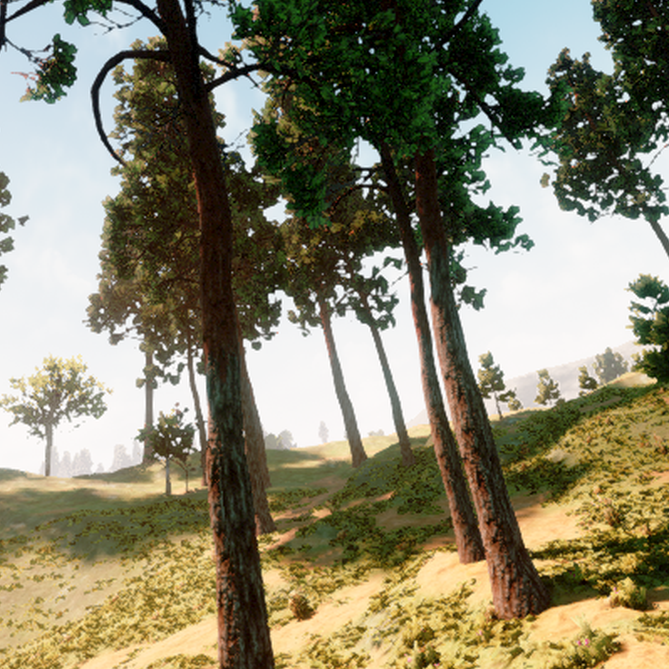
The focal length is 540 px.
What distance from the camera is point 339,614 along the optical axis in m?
16.4

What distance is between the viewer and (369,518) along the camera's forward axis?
2418 centimetres

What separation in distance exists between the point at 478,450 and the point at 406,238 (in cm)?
772

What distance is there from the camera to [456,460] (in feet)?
51.8

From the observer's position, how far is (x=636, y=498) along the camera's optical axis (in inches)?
652

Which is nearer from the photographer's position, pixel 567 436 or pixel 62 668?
pixel 62 668

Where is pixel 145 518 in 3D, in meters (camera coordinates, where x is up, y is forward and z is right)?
(-10.38, 34.13, -10.88)

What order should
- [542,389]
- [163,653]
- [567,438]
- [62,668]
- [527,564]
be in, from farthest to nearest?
[542,389] > [567,438] > [62,668] > [163,653] > [527,564]

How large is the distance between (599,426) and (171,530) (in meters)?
23.4

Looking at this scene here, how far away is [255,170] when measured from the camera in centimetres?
3071

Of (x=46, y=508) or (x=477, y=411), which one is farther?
(x=46, y=508)

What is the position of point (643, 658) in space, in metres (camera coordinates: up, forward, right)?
(-4.28, 7.69, 4.20)

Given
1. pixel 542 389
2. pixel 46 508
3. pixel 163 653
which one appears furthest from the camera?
pixel 542 389

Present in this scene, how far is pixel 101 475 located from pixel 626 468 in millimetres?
51981

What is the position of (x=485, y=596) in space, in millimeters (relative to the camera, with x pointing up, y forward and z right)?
(-5618, 12587, 3386)

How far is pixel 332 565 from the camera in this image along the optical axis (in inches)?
799

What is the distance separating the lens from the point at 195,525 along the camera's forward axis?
1302 inches

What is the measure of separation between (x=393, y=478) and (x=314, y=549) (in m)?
10.4

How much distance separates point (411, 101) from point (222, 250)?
11.3 ft

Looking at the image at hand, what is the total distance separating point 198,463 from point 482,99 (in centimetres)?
4634

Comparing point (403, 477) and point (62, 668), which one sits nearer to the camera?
point (62, 668)

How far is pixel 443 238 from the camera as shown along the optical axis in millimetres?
12895

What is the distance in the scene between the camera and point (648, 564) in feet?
40.7
